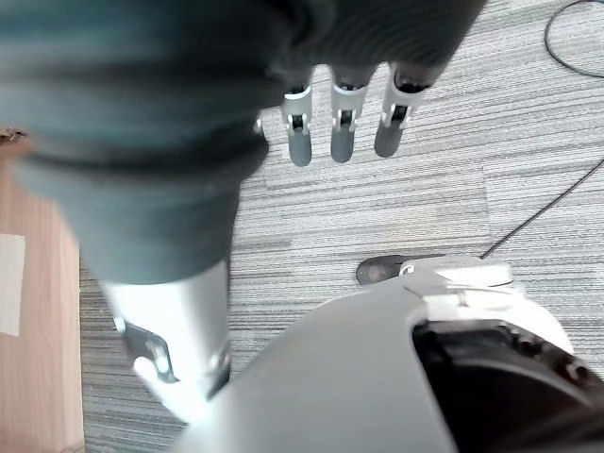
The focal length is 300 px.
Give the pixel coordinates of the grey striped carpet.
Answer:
[415, 207]

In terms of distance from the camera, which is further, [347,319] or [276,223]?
[276,223]

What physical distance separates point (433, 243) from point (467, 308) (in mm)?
510

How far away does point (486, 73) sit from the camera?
57.2 centimetres

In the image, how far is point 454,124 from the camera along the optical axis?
581 millimetres

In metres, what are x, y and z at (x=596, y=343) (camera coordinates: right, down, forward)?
(0.517, 0.173, 0.491)

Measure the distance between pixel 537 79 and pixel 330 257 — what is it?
1.645 ft

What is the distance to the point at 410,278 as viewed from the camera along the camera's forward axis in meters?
0.142

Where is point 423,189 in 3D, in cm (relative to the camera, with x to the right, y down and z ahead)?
(26.6, -10.1, 58.6)

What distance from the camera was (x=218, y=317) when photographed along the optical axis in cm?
8.2

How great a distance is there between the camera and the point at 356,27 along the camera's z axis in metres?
0.069

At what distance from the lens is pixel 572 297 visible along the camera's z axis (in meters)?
0.508

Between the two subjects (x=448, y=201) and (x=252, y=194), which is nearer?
(x=448, y=201)

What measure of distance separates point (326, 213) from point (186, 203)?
58.6cm

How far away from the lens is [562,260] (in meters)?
0.515

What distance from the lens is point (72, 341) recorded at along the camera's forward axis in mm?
771

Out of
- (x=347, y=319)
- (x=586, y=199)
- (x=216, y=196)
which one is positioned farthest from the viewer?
(x=586, y=199)

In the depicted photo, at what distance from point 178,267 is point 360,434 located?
2.22 inches
